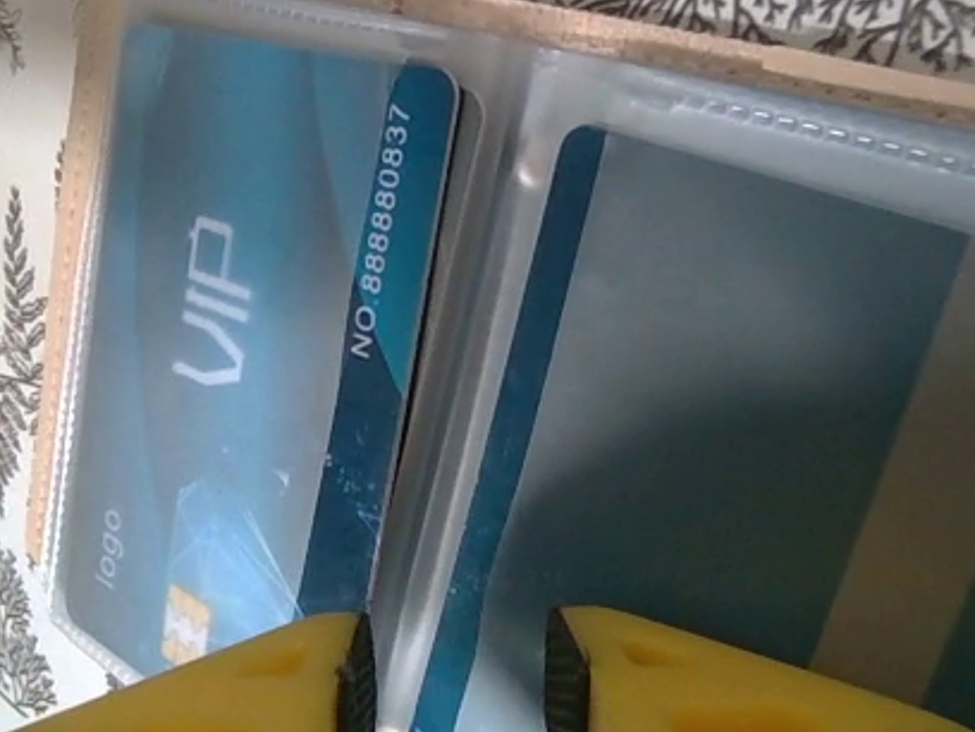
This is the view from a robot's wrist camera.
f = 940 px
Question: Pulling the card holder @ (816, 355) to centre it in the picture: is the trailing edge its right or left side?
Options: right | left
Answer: right

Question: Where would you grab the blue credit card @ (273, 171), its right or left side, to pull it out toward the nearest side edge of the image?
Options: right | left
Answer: left

